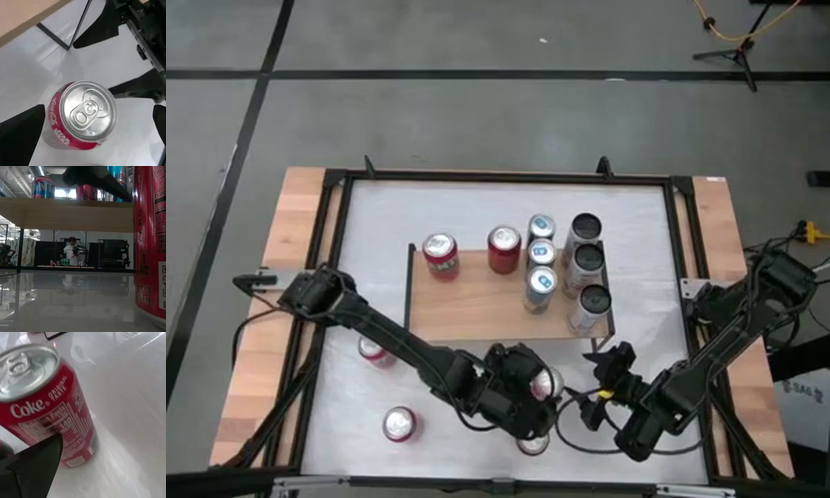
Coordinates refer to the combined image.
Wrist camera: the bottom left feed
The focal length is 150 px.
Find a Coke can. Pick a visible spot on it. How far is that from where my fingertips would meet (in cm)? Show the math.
Where the fingertips would meet: at (120, 440), depth ≈ 10.9 cm
Coke can: at (36, 405), depth ≈ 8.9 cm
Ahead = object depth - fingertip depth = 8.9 - 10.9 = -2.0 cm
Right of the fingertips ≈ -5.2 cm
Down from the fingertips ≈ -2.4 cm
Straight-line distance = √(ahead² + right² + down²) = √((-2.0)² + (-5.2)² + (-2.4)²) = 6.1 cm
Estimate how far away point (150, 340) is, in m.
0.299
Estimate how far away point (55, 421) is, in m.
0.102
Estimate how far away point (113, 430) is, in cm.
19.6
